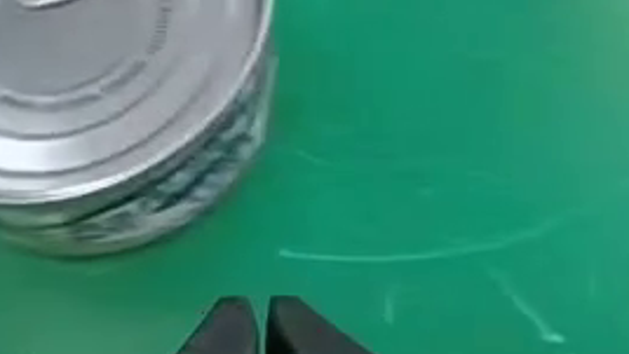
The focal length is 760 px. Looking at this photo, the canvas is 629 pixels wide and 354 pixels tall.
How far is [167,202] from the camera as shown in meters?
0.15

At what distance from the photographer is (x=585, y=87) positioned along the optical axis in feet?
0.57

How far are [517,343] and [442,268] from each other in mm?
20

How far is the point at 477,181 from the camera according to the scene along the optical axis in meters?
0.17

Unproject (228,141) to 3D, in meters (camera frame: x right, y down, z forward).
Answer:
(-0.017, -0.007, 0.151)

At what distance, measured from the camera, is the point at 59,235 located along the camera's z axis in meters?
0.15

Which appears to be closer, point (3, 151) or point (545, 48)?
point (3, 151)

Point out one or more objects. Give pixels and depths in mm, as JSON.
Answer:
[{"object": "can", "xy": [69, 36], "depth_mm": 145}]

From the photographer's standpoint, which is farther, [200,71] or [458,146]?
[458,146]

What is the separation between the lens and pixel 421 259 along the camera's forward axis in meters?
0.16

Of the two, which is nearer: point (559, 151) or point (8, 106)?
point (8, 106)

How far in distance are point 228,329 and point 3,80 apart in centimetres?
7.9

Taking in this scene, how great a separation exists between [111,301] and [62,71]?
0.05 m

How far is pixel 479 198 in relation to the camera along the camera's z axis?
0.16 m

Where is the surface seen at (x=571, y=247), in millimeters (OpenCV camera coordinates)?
(50, 14, 159)

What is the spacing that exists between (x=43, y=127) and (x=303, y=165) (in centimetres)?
5.8

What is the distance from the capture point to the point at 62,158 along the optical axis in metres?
0.13

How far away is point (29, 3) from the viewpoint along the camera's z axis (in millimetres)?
148
